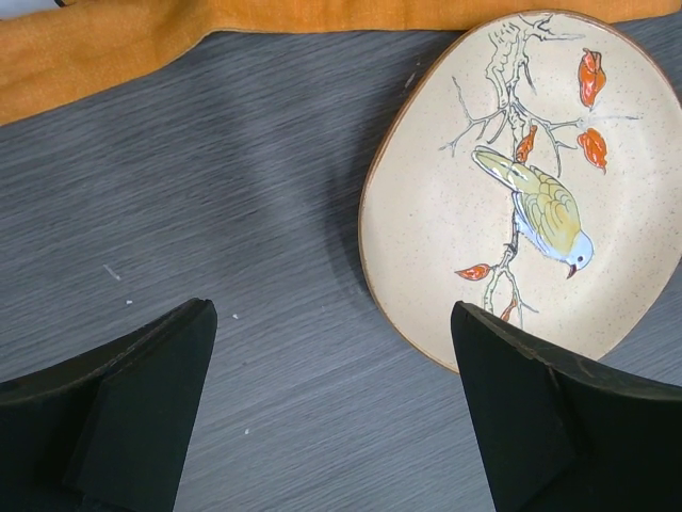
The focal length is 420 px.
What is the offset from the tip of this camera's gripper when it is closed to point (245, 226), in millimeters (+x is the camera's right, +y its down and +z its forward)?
(-48, -35, 76)

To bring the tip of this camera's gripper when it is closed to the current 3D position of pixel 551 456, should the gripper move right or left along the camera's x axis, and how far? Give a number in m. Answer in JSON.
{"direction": "right", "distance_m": 0.044}

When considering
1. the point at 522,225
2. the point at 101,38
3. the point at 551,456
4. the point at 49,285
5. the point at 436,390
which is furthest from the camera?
the point at 436,390

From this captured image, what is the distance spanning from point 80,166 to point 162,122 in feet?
0.15

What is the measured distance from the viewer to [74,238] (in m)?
0.21

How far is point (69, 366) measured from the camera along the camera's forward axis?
85 mm

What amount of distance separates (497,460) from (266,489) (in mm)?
198

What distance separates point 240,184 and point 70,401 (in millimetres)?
165

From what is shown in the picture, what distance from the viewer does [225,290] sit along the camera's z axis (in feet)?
0.76

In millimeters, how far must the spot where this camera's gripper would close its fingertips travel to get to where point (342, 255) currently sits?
91

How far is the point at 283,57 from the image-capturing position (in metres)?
0.21

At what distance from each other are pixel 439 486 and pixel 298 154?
9.39 inches

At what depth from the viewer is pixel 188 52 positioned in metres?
0.20

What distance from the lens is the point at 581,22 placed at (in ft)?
0.69

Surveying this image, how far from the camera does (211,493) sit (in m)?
0.25

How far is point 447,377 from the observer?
0.27m

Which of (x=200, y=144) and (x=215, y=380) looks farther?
(x=215, y=380)

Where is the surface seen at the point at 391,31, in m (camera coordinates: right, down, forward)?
(0.026, -0.119, 0.219)

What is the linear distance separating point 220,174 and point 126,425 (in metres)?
0.15

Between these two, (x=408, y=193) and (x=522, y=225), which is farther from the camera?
(x=522, y=225)

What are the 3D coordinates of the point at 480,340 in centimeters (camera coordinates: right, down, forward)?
(4.0, 2.4, 12.0)

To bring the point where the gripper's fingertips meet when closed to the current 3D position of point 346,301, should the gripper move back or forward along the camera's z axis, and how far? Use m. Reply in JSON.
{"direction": "forward", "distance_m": 0.095}

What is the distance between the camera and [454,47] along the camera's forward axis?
199 millimetres

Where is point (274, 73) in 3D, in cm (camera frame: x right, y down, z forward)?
(-3.4, -9.4, 21.2)

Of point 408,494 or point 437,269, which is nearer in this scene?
point 437,269

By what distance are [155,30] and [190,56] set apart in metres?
0.02

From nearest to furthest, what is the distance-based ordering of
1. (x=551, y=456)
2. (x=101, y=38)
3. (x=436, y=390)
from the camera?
(x=551, y=456)
(x=101, y=38)
(x=436, y=390)
